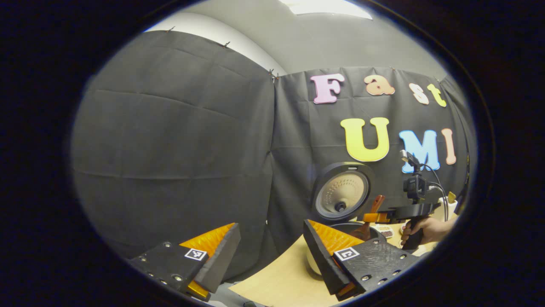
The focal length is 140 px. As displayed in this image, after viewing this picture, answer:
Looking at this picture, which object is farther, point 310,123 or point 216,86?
point 310,123

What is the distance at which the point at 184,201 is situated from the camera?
0.512 m

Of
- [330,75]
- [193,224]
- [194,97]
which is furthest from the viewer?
[330,75]

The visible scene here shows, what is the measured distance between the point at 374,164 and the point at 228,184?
3.018 feet

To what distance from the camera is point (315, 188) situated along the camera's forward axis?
0.434 meters

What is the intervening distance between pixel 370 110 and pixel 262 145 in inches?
34.11

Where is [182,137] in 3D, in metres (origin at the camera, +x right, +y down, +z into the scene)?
(-0.427, -0.097, 0.541)

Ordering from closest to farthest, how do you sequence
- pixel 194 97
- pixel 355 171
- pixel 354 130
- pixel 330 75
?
1. pixel 355 171
2. pixel 194 97
3. pixel 354 130
4. pixel 330 75

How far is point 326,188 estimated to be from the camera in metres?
0.436

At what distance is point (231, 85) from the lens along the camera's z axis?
0.807m

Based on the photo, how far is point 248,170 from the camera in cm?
87.3

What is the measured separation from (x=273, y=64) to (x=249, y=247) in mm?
3184

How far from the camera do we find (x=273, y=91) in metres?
1.202

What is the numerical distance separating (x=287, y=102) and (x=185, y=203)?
1128 mm

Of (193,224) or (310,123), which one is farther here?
(310,123)

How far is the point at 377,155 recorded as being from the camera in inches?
26.84

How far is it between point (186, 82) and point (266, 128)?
0.698m

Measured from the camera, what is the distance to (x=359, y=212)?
0.433 metres

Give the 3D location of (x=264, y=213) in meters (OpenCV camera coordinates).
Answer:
(-0.059, 0.496, 0.924)

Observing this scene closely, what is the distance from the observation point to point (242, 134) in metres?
0.872

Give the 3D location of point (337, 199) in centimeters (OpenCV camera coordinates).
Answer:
(25.1, 19.5, 45.9)

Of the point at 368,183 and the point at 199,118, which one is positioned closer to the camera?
the point at 368,183

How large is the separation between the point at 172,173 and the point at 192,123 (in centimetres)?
30.2
